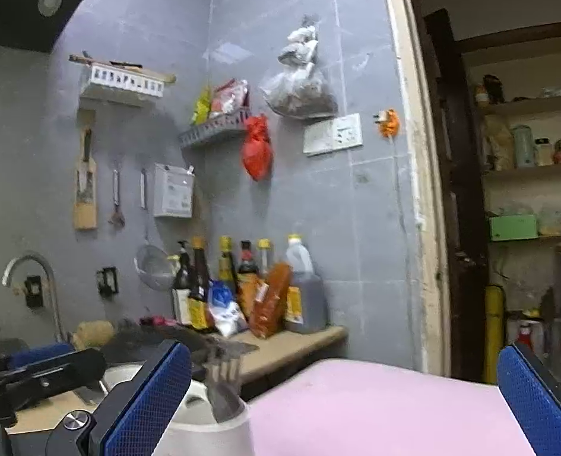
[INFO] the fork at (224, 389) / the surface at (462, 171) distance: 157.9 cm
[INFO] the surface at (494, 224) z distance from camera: 165.6 cm
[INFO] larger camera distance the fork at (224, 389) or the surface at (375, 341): The surface at (375, 341)
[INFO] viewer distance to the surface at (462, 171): 150.0 cm
